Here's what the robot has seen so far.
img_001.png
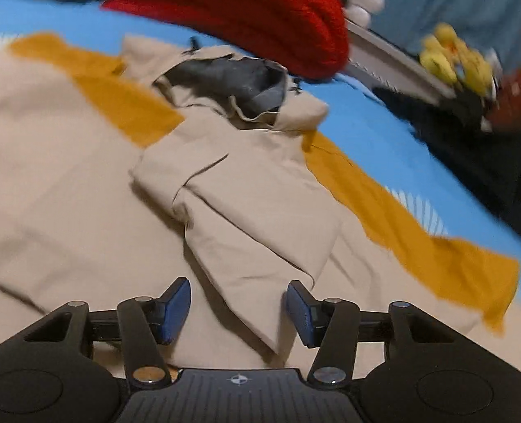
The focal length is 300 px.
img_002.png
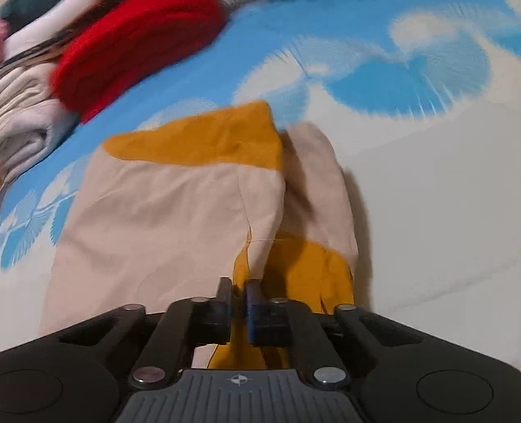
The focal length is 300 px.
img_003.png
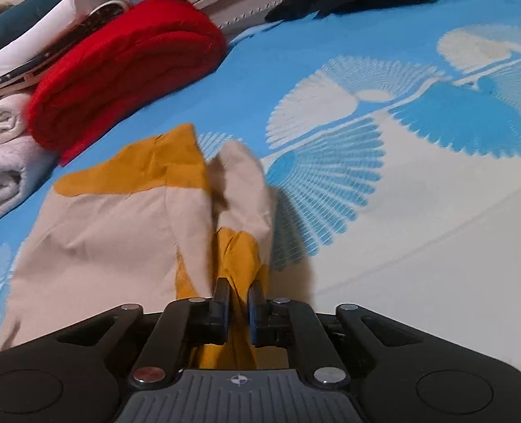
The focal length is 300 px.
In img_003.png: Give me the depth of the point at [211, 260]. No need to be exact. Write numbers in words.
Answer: seven inches
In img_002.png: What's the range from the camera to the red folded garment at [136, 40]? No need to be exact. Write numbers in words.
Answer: twenty-eight inches
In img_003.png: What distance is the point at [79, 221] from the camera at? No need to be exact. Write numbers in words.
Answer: nine inches
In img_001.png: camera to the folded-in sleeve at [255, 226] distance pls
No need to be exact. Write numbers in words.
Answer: seven inches
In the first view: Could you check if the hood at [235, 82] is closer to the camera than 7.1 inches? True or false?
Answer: false
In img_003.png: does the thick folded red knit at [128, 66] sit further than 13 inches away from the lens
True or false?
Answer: true
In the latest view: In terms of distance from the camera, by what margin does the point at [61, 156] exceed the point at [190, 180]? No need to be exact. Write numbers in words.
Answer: twenty-one inches
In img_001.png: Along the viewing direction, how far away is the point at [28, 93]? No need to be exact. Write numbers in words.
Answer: eight inches
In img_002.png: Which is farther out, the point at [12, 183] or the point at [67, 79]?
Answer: the point at [12, 183]
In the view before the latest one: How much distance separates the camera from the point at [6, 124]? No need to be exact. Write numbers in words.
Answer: thirty-two inches
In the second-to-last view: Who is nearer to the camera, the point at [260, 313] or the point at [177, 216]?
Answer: the point at [260, 313]
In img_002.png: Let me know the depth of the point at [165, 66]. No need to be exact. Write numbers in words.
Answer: thirty-two inches
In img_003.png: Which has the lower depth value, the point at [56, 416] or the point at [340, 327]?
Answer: the point at [56, 416]
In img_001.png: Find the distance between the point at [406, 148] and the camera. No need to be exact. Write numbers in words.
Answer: twenty-three inches
